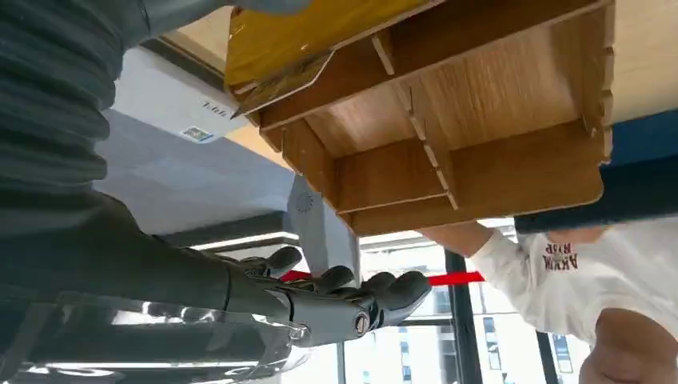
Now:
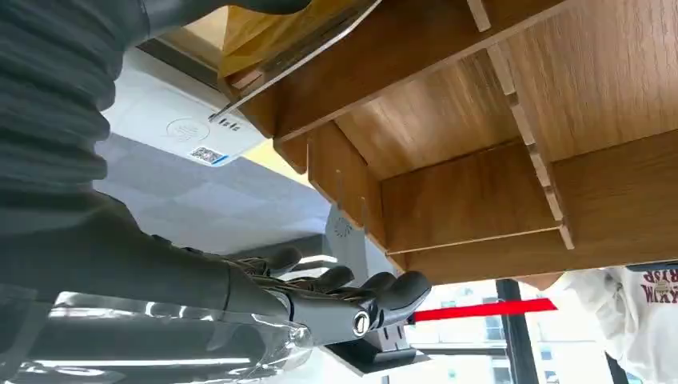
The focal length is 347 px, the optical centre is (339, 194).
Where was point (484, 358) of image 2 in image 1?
[432, 329]
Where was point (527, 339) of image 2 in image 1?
[469, 310]
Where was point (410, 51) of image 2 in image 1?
[351, 79]
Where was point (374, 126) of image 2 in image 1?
[330, 119]
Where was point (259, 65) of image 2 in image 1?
[255, 80]
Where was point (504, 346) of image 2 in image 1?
[449, 316]
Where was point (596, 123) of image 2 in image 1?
[476, 126]
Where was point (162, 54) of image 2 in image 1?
[172, 56]
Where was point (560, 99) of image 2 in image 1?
[452, 109]
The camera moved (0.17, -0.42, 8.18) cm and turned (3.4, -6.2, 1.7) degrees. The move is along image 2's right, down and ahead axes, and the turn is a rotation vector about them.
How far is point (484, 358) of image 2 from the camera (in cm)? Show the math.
In image 1: (432, 329)
Lens distortion: small
With the camera's turn undone = (432, 329) rotated by (-3.4, 6.2, -1.7) degrees = (481, 355)
Disparity in x = 481 − 484 = -3 px, too small to triangulate
Depth ≈ 312.7 cm
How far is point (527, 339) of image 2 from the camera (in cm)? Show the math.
In image 1: (469, 310)
Lens distortion: small
With the camera's turn undone = (469, 310) rotated by (-3.4, 6.2, -1.7) degrees = (521, 335)
Disparity in x = 521 − 527 = -6 px, too small to triangulate
Depth ≈ 295.7 cm
